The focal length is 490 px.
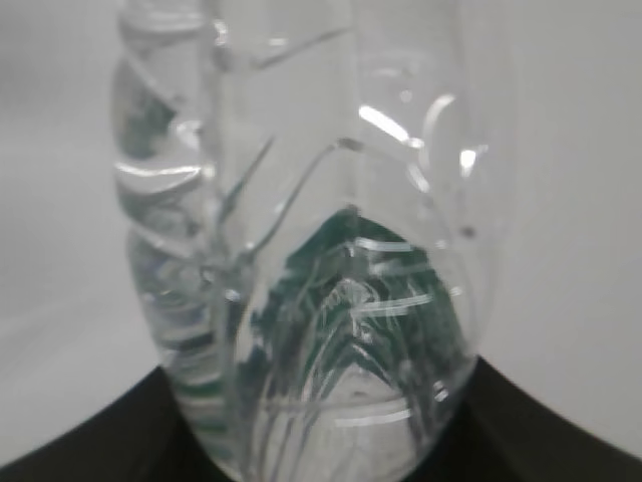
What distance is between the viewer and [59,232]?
23.0cm

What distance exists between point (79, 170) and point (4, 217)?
44mm

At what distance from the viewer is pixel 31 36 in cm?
20.6

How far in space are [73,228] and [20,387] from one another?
74 millimetres

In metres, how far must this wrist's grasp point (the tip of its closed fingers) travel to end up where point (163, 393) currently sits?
0.047

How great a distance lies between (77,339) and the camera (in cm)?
24.7

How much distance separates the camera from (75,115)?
0.232 m

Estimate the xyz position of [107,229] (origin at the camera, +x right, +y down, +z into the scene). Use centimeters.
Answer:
(-11.2, 0.3, 25.8)

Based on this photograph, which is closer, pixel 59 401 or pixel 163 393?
pixel 163 393

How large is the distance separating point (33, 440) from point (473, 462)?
0.756ft

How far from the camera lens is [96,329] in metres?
0.259

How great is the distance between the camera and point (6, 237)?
20.5cm

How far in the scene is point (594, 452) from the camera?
6.4 centimetres

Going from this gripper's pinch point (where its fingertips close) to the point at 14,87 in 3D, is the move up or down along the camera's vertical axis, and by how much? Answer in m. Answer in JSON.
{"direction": "up", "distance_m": 0.080}

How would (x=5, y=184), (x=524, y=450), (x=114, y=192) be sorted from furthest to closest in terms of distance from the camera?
(x=114, y=192) → (x=5, y=184) → (x=524, y=450)

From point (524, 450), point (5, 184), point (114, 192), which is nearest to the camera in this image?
point (524, 450)

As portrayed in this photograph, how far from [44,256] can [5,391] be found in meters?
0.059

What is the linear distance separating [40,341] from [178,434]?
0.188 m

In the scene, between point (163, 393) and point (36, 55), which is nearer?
point (163, 393)

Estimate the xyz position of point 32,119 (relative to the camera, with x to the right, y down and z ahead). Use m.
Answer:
(-0.123, -0.044, 0.211)

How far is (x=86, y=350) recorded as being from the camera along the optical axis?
0.253m

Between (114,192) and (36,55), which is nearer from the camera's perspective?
(36,55)

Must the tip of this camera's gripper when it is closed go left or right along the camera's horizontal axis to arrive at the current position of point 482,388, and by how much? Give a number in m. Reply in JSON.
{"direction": "right", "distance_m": 0.027}

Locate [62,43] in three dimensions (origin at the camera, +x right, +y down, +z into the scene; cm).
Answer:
(-11.6, -8.0, 22.1)

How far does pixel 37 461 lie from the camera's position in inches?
2.48

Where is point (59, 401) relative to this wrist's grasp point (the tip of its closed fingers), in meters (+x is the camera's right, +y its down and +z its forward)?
(-0.127, 0.061, 0.120)
